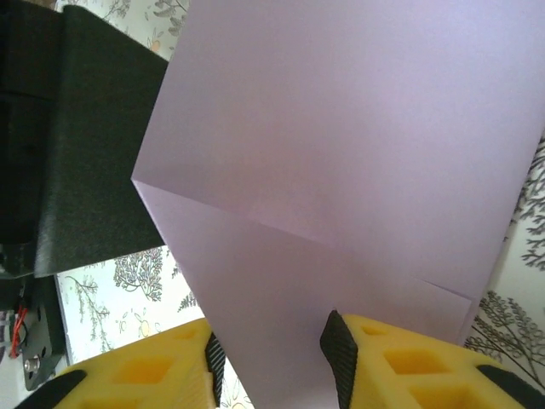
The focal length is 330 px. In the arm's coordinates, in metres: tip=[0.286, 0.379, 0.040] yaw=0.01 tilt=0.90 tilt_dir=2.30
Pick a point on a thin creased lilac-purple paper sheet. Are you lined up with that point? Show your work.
Thin creased lilac-purple paper sheet: at (337, 151)
Where the gripper would land if lowered straight down: (279, 331)
Error right in the picture ≈ 0.024 m
Error up in the picture ≈ 0.046 m
Picture right, in the arm's axes = (cos(yaw), sin(yaw)) = (cos(0.01), sin(0.01)) = (1.000, 0.010)
Picture up, in the arm's axes = (-sin(yaw), cos(yaw)) = (-0.010, 1.000)
Move = error right · picture right + error up · picture up = 0.024 · (1.000, 0.010) + 0.046 · (-0.010, 1.000) = (0.024, 0.046) m
Target = tip + move = (0.286, 0.379) + (0.024, 0.046) = (0.310, 0.425) m
Distance to move = √(0.024² + 0.046²) = 0.052 m
Lined up (within 0.02 m)? 0.052 ≥ 0.02, so no
